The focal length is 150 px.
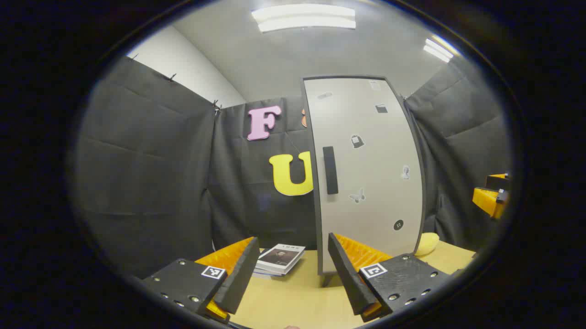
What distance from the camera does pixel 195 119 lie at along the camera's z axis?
1001 millimetres

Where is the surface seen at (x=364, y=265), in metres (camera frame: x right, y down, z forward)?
(0.052, 0.082, 0.073)

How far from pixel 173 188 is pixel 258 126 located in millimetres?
882

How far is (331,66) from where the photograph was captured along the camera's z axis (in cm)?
189.4

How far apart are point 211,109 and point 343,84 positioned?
1.279m

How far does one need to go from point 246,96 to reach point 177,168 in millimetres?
2542

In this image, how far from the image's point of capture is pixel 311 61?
1794 millimetres

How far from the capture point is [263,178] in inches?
42.68

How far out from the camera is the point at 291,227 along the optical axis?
3.249 ft

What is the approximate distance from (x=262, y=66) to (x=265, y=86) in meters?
0.558

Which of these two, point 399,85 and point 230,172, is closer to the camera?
point 230,172

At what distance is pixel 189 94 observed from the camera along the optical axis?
0.903 m

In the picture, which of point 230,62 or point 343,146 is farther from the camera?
point 230,62

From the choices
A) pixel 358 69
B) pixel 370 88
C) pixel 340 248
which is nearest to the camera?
pixel 340 248

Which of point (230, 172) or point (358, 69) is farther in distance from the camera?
point (358, 69)

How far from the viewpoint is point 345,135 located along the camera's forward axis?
1.499 ft

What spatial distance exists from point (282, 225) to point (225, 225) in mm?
488

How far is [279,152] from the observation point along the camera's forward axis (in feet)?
3.688

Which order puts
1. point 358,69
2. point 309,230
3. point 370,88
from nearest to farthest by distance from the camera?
point 370,88 < point 309,230 < point 358,69

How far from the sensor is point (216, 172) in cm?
109.9

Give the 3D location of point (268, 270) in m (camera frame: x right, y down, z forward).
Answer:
(-0.107, 0.540, 0.498)

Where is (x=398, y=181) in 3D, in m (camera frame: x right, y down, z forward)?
(0.347, 0.057, 0.385)

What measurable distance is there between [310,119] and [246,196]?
2.747 ft
